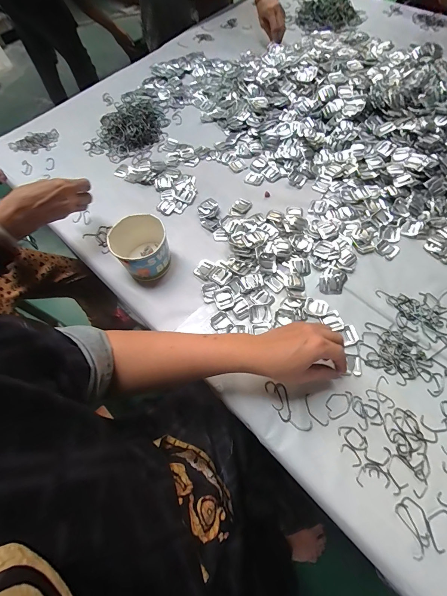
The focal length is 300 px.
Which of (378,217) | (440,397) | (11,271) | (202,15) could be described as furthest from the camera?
(202,15)

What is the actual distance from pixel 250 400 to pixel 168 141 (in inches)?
23.40

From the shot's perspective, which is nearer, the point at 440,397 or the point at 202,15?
the point at 440,397

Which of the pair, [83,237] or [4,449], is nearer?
[4,449]

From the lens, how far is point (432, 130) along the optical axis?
22.41 inches

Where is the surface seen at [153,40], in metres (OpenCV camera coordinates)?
(-0.251, -0.920, 1.065)

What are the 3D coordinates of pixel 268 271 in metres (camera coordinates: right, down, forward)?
(0.076, -0.045, 0.502)

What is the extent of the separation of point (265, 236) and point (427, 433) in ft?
1.210

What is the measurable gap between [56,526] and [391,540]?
357 mm

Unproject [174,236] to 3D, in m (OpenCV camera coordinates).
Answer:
(-0.093, -0.117, 0.569)

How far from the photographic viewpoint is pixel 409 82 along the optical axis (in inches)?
24.39

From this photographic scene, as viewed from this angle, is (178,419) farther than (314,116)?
No

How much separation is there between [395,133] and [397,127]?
0.011m

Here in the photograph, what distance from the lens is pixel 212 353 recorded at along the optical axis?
0.354 metres

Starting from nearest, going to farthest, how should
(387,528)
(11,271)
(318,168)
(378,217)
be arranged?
(387,528)
(378,217)
(318,168)
(11,271)

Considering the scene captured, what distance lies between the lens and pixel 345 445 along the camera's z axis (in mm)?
382

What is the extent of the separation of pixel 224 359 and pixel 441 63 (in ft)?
3.027

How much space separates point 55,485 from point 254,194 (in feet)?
1.800

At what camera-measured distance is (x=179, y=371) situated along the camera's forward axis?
14.12 inches

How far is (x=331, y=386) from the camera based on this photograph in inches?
16.37

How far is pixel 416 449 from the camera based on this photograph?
0.374 m

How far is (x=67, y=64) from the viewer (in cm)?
157.0

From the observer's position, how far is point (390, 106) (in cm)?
60.1
